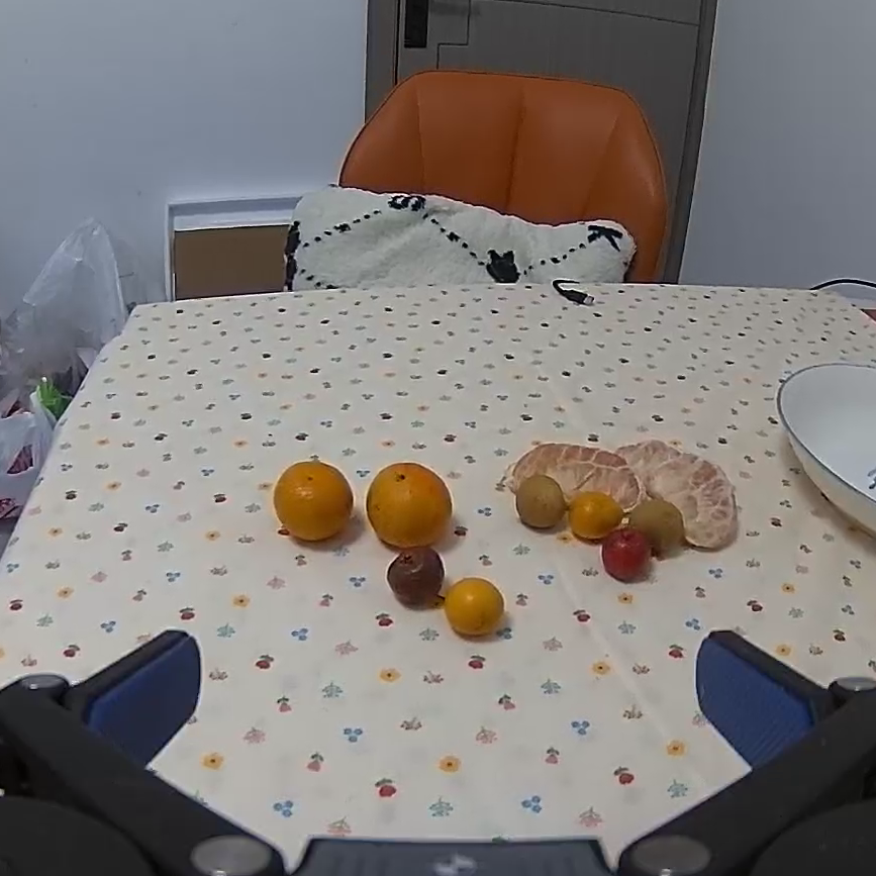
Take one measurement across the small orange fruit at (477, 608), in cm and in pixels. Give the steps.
Physical size ≈ 2.6 cm
Edge pixels: (442, 608), (504, 608)
Size in pixels = 504 - 442 = 62 px
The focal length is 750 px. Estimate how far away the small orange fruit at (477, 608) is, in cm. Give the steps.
Depth = focal length × physical size / size in pixels = 750 × 2.6 / 62 = 31.5 cm
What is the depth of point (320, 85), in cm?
158.5
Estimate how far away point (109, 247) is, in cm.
147.1
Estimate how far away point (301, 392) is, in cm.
48.6
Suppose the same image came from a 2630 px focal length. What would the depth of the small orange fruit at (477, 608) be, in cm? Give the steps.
Depth = focal length × physical size / size in pixels = 2630 × 2.6 / 62 = 110.3 cm
